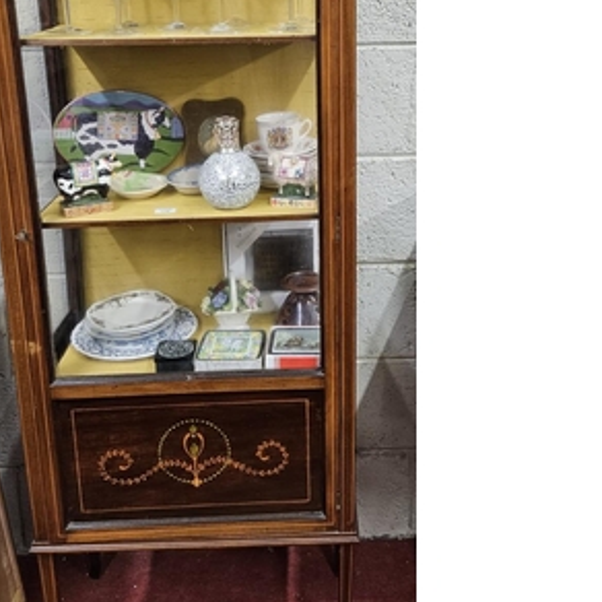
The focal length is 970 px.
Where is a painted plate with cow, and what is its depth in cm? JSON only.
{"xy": [120, 130], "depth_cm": 161.8}
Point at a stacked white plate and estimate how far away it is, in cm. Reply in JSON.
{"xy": [132, 326], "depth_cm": 164.7}
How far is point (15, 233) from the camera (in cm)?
148.7
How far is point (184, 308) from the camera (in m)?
1.691
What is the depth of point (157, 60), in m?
1.564
